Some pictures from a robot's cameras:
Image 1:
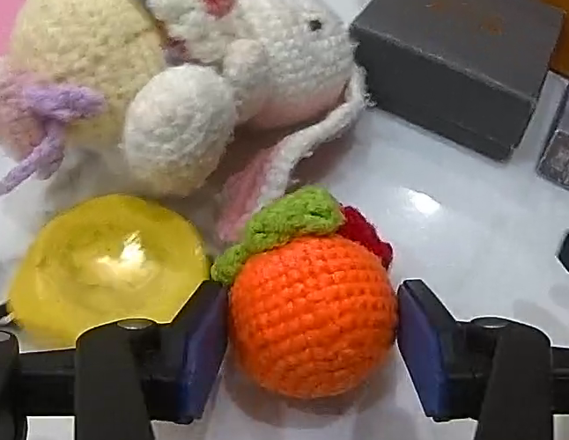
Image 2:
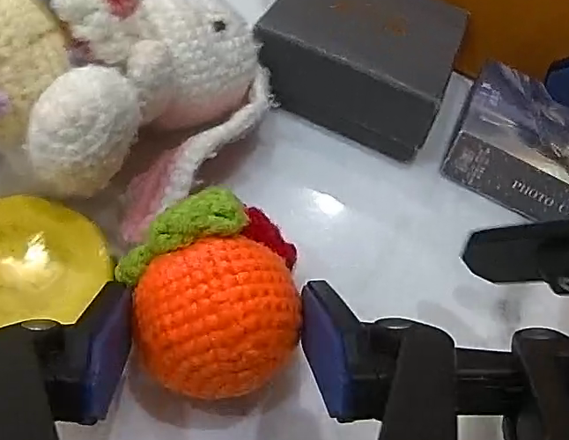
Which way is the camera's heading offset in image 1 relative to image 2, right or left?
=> Left
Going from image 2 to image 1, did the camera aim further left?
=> Yes
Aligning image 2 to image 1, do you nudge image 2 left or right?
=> Right
